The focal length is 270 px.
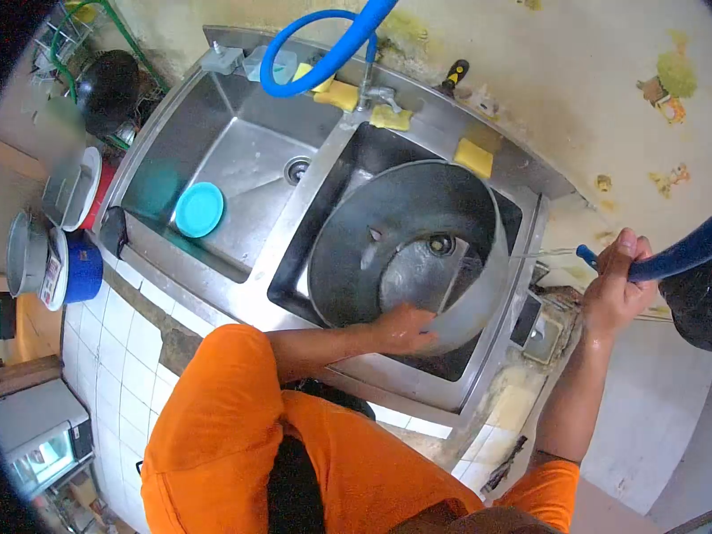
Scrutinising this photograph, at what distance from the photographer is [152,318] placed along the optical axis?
1.331 metres

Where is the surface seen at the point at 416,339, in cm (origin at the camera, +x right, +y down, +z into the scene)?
(9.8, 12.0, 43.4)

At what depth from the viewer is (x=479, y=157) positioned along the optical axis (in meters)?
0.624

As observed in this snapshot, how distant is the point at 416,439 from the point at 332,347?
4.753ft

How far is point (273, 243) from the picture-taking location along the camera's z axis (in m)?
0.584

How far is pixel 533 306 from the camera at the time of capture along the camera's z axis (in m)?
1.205

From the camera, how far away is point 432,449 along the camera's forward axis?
1.405m

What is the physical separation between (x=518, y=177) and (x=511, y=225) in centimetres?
14.0

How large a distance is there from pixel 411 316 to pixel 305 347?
0.173 m

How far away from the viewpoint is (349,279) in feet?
2.613

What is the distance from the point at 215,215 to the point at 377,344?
2.431ft

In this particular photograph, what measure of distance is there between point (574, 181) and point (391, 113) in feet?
1.713

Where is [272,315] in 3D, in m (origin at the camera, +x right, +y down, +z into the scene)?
(-0.180, 0.102, 0.563)

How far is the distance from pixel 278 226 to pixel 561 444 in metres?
0.658

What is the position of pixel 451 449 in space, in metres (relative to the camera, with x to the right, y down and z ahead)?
(0.598, 1.213, 1.429)

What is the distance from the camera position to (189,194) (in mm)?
850

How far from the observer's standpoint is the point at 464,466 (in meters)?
1.423

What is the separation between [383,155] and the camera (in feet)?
2.816
